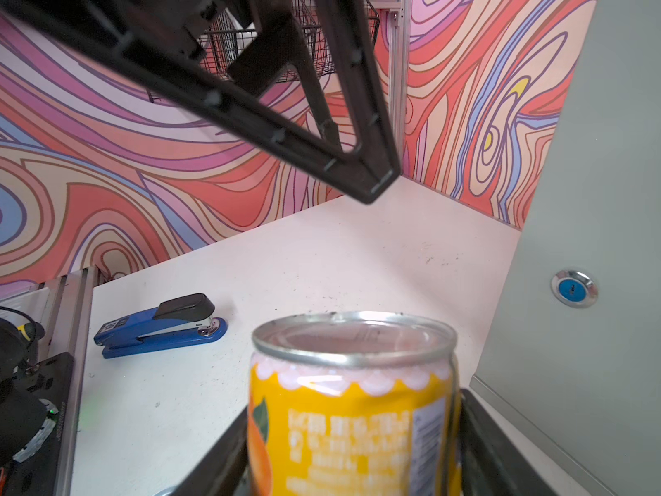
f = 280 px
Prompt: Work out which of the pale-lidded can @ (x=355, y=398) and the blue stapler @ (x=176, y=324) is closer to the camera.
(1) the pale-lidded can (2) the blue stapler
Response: (1)

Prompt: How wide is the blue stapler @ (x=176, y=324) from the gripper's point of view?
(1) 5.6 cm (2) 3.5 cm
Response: (1)

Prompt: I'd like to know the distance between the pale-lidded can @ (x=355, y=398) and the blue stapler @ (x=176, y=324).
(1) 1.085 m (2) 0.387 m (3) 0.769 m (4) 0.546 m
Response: (2)

